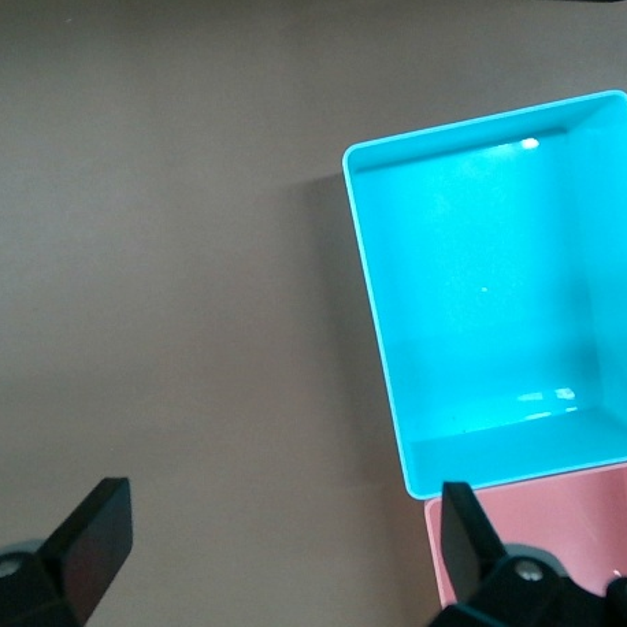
(1) Compute the distance between the fingertips and the blue bin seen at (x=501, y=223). (in cm) Digits only.
Solution: 44.0
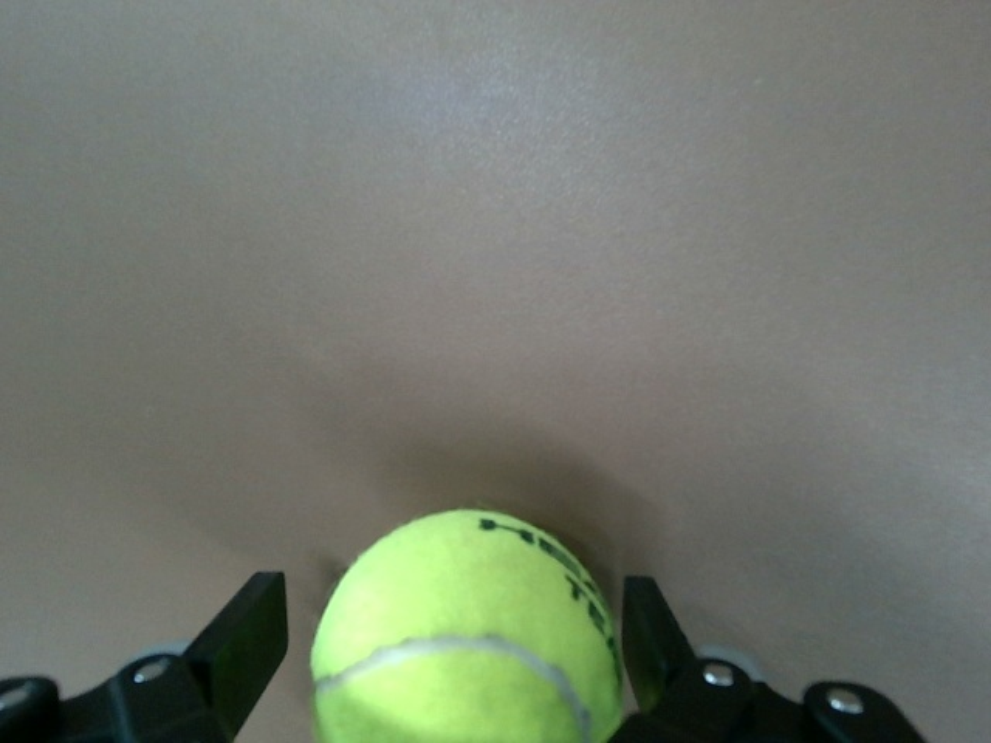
(2) Compute the distance between the fingertips and the tennis ball. (in cm) Digits only.
Solution: 5.4
